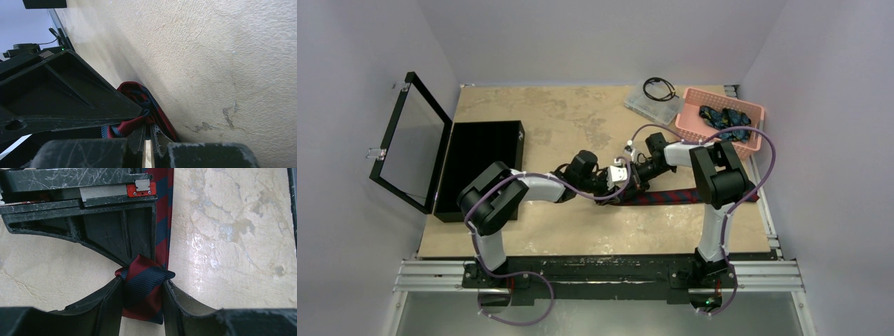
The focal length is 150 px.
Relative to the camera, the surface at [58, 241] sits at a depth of 17.9 centimeters.
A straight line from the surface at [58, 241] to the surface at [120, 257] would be 9.5 centimeters long.
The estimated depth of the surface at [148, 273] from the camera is 12.7 centimeters.
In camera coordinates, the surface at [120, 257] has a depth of 13.4 centimeters.
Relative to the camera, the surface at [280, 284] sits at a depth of 17.8 centimeters.
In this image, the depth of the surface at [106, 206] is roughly 10.3 centimeters.
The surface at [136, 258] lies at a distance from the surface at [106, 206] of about 5.2 centimeters.
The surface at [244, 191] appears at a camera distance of 20.2 centimeters.
